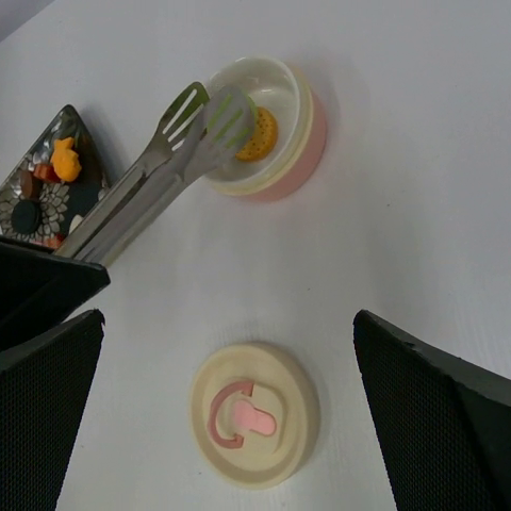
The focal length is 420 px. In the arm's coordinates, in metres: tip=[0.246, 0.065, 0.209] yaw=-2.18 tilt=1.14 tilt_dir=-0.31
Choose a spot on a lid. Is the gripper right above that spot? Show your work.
Lid: pixel (254, 412)
Spot straight below the gripper: (368, 327)
Offset right in the picture ≈ -0.090 m
Offset up in the picture ≈ -0.067 m
Picture right, in the arm's axes = (cos(yaw), sin(yaw)) = (cos(-2.18), sin(-2.18)) = (-0.572, -0.820)
Picture up, in the arm's axes = (-sin(yaw), cos(yaw)) = (0.820, -0.572)
Move = offset right × picture right + offset up × picture up = -0.090 × (-0.572, -0.820) + (-0.067) × (0.820, -0.572) = (-0.003, 0.112) m
New position = tip + move = (0.246, 0.065) + (-0.003, 0.112) = (0.243, 0.177) m
Length of the move = √((-0.003)² + 0.112²) = 0.112 m
Lined up (within 0.02 m)? 0.112 ≥ 0.02, so no
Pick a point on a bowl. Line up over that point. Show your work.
Bowl: pixel (276, 85)
Spot straight below the gripper: (368, 327)
Offset right in the picture ≈ -0.058 m
Offset up in the picture ≈ 0.202 m
Picture right, in the arm's axes = (cos(yaw), sin(yaw)) = (cos(-2.18), sin(-2.18)) = (-0.572, -0.820)
Picture up, in the arm's axes = (-sin(yaw), cos(yaw)) = (0.820, -0.572)
Move = offset right × picture right + offset up × picture up = -0.058 × (-0.572, -0.820) + 0.202 × (0.820, -0.572) = (0.199, -0.068) m
New position = tip + move = (0.246, 0.065) + (0.199, -0.068) = (0.445, -0.003) m
Length of the move = √(0.199² + (-0.068)²) = 0.210 m
Lined up already (within 0.02 m)? 0.210 ≥ 0.02, so no
